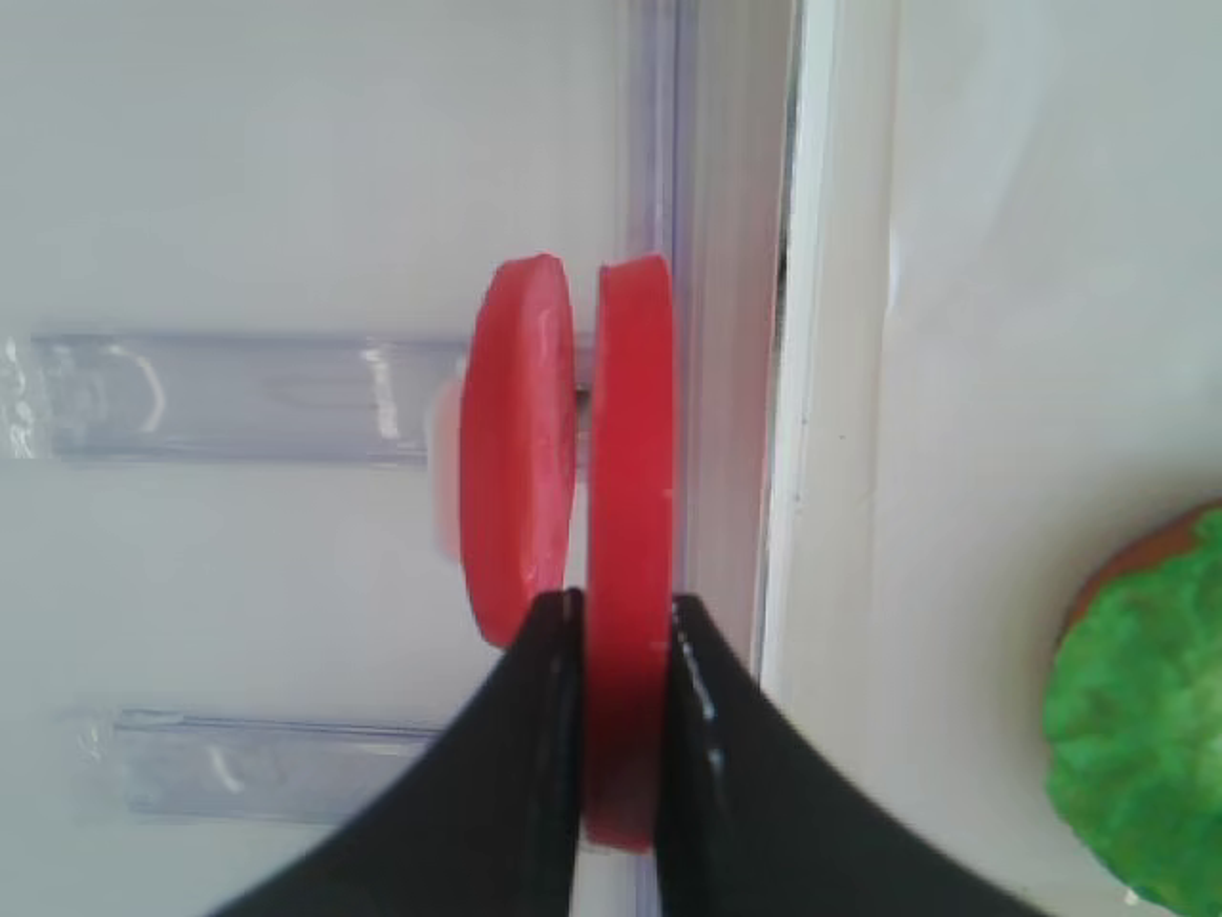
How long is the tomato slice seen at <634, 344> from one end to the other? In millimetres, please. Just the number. 67
